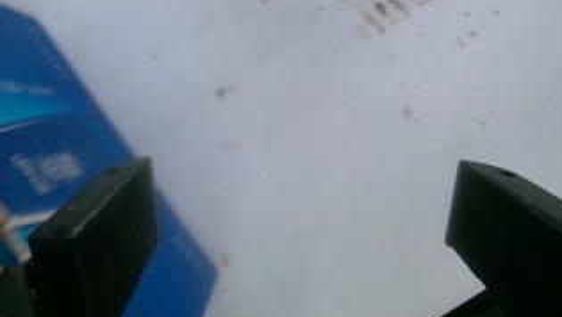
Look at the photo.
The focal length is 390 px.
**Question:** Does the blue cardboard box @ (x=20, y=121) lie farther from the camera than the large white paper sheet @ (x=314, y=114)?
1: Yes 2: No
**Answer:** 2

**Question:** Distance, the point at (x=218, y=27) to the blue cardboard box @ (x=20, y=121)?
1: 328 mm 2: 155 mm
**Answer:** 2

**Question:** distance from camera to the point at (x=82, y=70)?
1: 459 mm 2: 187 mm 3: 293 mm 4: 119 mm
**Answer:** 3

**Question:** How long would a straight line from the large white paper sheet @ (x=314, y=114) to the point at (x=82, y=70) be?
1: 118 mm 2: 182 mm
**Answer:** 2

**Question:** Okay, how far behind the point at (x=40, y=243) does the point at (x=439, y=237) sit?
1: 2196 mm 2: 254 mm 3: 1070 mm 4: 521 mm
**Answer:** 2

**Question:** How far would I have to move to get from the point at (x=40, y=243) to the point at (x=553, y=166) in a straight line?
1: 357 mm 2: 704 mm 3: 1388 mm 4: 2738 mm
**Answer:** 1

